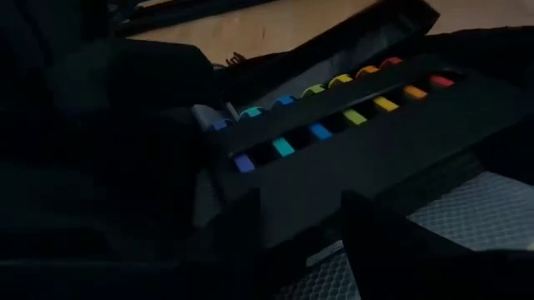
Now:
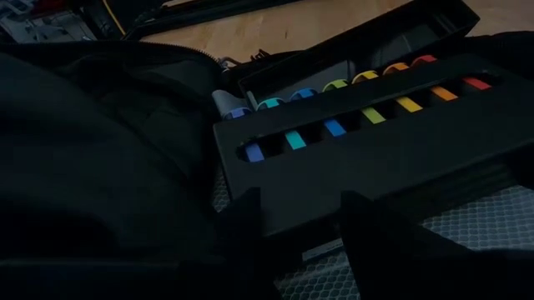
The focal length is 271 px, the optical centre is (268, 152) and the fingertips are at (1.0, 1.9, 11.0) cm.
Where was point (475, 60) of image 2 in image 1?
[436, 59]
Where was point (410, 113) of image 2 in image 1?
[387, 112]
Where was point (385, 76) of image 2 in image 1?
[358, 79]
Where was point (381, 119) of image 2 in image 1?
[363, 120]
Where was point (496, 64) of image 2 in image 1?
[455, 63]
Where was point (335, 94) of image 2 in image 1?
[315, 98]
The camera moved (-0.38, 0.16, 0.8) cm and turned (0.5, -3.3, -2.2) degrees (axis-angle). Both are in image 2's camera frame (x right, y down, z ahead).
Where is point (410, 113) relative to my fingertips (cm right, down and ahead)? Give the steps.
In image 1: (387, 112)
Lens distortion: small
With the camera's turn undone = (387, 112) rotated by (-0.5, 3.3, 2.2) degrees = (407, 118)
Shift in y = 118 - 113 = 5 px, too small to triangulate
Depth ≈ 14.2 cm
Right of the camera = (x - centre x) * depth / focal length = (410 - 268) * 14.2 / 271 = 7.4 cm
Down from the camera = (y - centre y) * depth / focal length = (113 - 152) * 14.2 / 271 = -2.0 cm
From the fingertips = (right, down, depth) - fingertips = (7.4, -2.0, 14.2) - (1.0, 1.9, 11.0) = (6.4, -3.9, 3.2) cm
Would closing now pinch that exact spot? no
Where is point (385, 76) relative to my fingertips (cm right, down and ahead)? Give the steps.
In image 1: (358, 79)
Lens distortion: small
With the camera's turn undone = (358, 79) rotated by (-0.5, 3.3, 2.2) degrees = (378, 84)
Shift in y = 84 - 76 = 8 px, too small to triangulate
Depth ≈ 16.7 cm
Right of the camera = (x - centre x) * depth / focal length = (385 - 268) * 16.7 / 271 = 7.2 cm
Down from the camera = (y - centre y) * depth / focal length = (76 - 152) * 16.7 / 271 = -4.7 cm
From the fingertips = (right, down, depth) - fingertips = (7.2, -4.7, 16.7) - (1.0, 1.9, 11.0) = (6.2, -6.6, 5.7) cm
Would closing now pinch that exact spot? no
